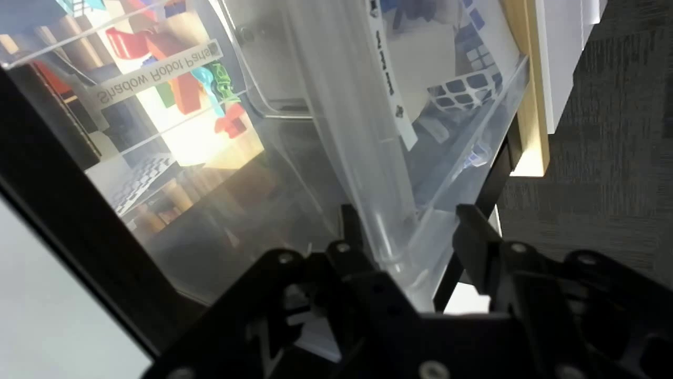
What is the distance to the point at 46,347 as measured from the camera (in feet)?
0.354

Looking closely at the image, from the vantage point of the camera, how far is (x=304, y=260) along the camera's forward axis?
0.122m

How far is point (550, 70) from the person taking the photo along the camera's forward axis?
1.397 ft

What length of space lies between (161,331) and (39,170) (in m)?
0.062

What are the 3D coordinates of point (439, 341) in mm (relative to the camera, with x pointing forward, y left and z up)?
(79, -20, -31)

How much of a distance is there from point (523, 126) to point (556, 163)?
1.069 m

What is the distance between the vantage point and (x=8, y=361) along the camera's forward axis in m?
0.102

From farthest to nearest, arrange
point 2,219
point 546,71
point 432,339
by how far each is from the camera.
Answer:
1. point 546,71
2. point 2,219
3. point 432,339

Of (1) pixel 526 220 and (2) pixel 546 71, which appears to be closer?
(2) pixel 546 71

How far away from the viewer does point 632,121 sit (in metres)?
1.138

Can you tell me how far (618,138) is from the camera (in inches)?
46.56

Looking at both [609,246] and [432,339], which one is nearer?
[432,339]

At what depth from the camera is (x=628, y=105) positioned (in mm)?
1120

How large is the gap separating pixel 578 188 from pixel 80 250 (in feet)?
5.012

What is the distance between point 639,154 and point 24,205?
147.1 centimetres

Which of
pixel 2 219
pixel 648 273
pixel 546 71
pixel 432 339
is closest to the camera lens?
pixel 432 339

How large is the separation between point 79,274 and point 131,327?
2.4 centimetres

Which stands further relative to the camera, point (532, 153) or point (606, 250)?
point (606, 250)

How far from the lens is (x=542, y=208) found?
1.456 m

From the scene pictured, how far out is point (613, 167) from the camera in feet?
4.061

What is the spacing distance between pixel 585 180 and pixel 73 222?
1.509 meters

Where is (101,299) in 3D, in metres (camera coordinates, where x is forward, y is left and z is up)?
(0.116, 0.071, -0.033)

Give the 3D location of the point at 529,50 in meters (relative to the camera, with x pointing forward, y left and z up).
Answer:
(0.368, -0.181, 0.134)
